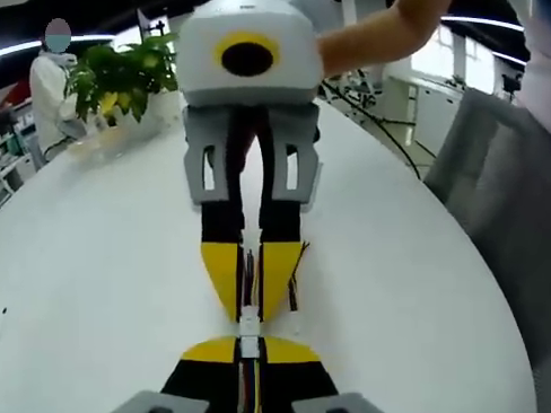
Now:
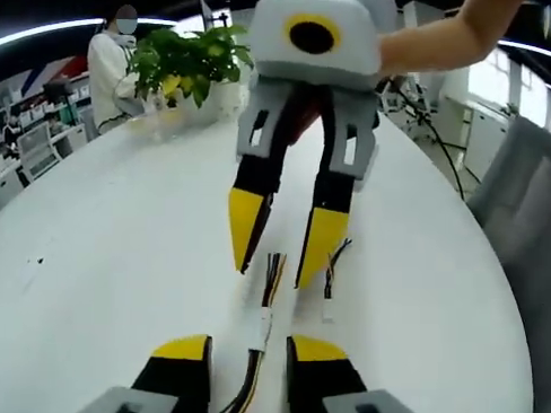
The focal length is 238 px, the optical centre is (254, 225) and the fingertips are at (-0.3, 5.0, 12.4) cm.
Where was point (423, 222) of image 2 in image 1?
[381, 210]
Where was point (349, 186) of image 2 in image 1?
[296, 211]
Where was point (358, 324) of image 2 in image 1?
[329, 328]
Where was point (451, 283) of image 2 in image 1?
[419, 268]
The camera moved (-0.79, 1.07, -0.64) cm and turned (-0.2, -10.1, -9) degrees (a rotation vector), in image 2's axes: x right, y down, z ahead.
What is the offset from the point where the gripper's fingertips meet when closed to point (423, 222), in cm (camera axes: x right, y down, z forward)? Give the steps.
Match in image 1: (381, 210)
Lens distortion: too large to triangulate
Estimated depth ≈ 22.6 cm
Right of the camera ≈ 19.8 cm
Down from the camera ≈ -0.3 cm
From the fingertips = (right, down, depth) − fingertips = (19.8, -0.3, 22.6) − (-0.3, 5.0, 12.4) = (20.1, -5.3, 10.2) cm
Is that point where the fingertips would close? no
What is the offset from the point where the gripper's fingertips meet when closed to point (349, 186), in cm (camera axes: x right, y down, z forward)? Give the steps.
Match in image 1: (296, 211)
Lens distortion: too large to triangulate
Estimated depth ≈ 13.0 cm
Right of the camera ≈ 5.6 cm
Down from the camera ≈ -2.3 cm
From the fingertips = (right, down, depth) − fingertips = (5.6, -2.3, 13.0) − (-0.3, 5.0, 12.4) = (5.9, -7.3, 0.6) cm
Is that point where the fingertips would close? no
